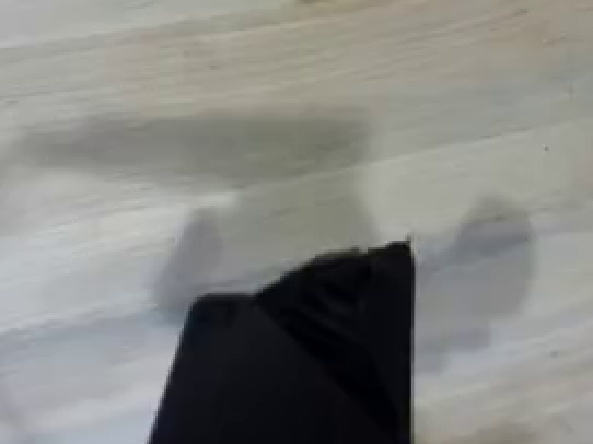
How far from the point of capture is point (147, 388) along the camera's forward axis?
43.6cm

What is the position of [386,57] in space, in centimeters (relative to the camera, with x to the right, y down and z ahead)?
(5.0, -9.2, 44.1)

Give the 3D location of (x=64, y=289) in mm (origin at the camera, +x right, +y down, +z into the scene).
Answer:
(-116, 34, 429)

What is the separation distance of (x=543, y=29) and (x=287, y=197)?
180 millimetres

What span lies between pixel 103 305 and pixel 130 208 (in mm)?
51

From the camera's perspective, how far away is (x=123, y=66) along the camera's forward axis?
16.79 inches

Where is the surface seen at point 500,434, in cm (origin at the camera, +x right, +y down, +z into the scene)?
(12.0, 12.5, 46.0)

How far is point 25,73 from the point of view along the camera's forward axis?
422 mm

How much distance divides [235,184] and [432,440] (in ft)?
0.60

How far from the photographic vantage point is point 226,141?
1.424ft

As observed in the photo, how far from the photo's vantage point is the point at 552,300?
0.46 m

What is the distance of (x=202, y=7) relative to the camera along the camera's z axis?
42.9 cm

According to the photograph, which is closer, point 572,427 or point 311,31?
point 311,31

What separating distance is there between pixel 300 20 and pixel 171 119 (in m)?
0.09

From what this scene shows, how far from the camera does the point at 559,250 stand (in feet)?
1.50

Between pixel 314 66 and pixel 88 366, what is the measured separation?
197 mm

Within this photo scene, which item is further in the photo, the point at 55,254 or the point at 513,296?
the point at 513,296

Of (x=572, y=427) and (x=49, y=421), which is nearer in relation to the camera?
(x=49, y=421)

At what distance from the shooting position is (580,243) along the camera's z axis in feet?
1.51

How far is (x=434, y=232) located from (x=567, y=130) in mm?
102

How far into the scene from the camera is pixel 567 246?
1.506 ft
